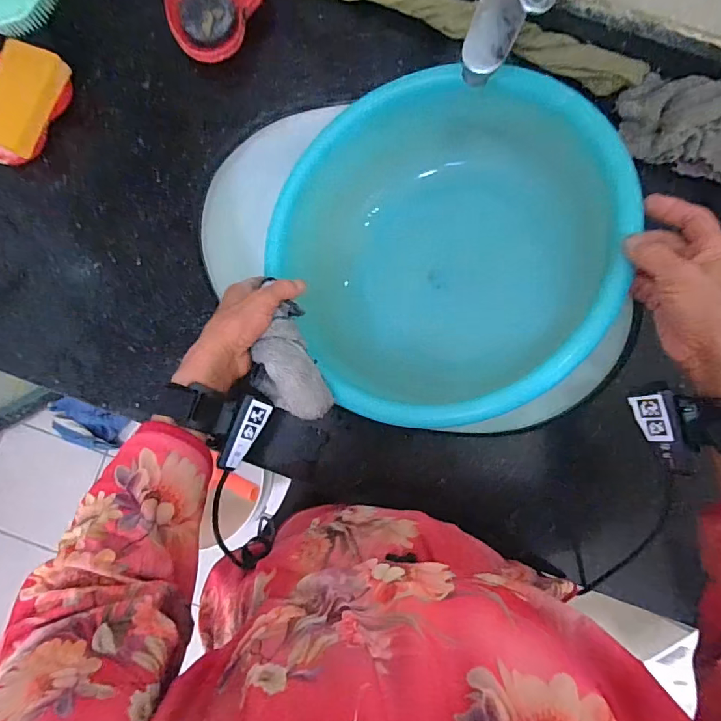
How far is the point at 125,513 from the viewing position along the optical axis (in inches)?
12.24

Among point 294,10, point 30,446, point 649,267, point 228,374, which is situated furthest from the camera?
point 30,446

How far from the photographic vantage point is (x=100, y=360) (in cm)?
48.5

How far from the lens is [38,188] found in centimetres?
49.0

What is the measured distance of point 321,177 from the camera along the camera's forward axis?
1.645ft

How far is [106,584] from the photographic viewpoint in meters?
0.29

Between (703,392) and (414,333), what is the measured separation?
30.8 centimetres

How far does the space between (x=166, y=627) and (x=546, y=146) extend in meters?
0.52

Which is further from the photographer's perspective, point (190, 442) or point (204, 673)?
point (190, 442)

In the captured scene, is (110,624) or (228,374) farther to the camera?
(228,374)

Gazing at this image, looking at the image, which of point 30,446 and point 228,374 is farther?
point 30,446

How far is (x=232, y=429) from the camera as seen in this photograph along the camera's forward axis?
39.6cm

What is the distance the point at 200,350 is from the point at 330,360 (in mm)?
208

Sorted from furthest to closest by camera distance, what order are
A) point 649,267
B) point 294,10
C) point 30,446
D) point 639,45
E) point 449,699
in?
point 30,446
point 294,10
point 639,45
point 649,267
point 449,699

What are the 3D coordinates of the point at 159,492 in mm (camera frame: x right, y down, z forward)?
(-147, 96, 324)

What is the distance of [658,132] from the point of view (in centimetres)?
46.0

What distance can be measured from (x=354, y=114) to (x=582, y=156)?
24.1 centimetres

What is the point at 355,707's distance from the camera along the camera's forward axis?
190mm

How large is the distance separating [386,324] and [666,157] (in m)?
0.35

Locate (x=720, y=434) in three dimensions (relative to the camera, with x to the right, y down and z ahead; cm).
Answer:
(25.7, 5.2, 31.5)

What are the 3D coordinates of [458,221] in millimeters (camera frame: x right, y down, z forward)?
(118, -168, 524)

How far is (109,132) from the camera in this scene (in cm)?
48.7

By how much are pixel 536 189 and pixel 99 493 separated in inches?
19.61
